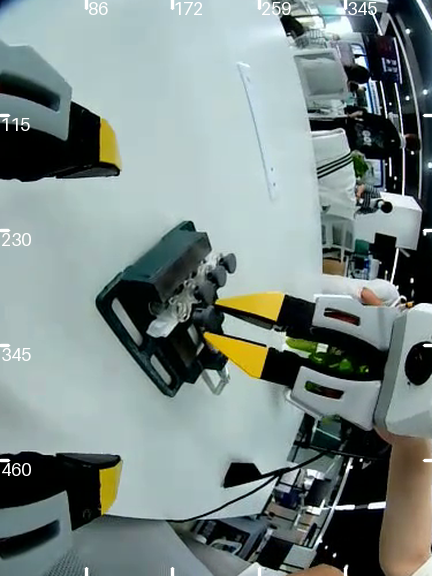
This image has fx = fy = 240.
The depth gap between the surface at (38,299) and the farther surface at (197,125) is five inches.
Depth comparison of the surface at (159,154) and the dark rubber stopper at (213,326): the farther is the surface at (159,154).
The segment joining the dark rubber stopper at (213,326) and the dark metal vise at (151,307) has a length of two inches.
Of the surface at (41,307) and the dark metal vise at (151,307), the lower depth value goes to the surface at (41,307).
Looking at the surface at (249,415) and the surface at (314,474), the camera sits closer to the surface at (249,415).
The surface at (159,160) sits nine inches from the camera.
